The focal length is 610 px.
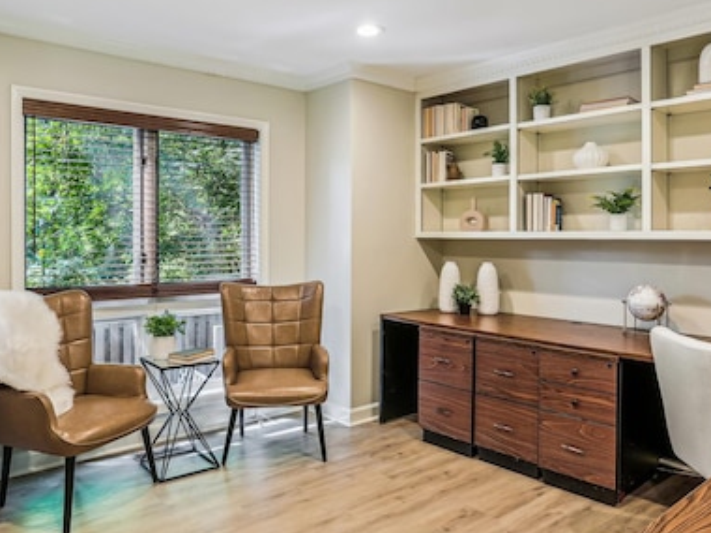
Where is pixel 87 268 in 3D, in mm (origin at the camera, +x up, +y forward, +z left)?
(-6, 3608, 1576)

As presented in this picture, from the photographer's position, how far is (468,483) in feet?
10.6

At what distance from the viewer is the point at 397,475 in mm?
3347

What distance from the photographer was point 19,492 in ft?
10.4

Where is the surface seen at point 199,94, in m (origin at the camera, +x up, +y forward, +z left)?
(1.14, 3.99, 1.03)

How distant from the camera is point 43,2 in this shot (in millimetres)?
3005

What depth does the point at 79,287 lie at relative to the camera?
3.60 meters

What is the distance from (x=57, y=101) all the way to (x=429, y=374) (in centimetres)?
271

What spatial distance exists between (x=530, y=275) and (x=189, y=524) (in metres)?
2.58

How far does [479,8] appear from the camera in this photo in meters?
3.02

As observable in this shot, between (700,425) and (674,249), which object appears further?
(674,249)

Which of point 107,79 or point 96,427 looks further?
point 107,79

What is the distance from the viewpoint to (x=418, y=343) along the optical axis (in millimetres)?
4247

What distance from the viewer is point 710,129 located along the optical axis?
321 centimetres

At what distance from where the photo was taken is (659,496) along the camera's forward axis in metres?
3.03

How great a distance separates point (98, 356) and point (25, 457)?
2.09ft

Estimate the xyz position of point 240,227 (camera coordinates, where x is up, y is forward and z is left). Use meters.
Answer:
(0.28, 4.27, 0.81)

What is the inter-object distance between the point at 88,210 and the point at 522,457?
2.84 m

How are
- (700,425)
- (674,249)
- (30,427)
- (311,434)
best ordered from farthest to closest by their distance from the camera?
1. (311,434)
2. (674,249)
3. (30,427)
4. (700,425)

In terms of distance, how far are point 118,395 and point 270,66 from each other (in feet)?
7.56

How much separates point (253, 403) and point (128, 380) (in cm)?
67

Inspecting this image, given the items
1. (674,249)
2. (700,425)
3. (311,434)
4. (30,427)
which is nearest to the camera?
(700,425)

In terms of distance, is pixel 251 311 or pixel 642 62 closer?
pixel 642 62
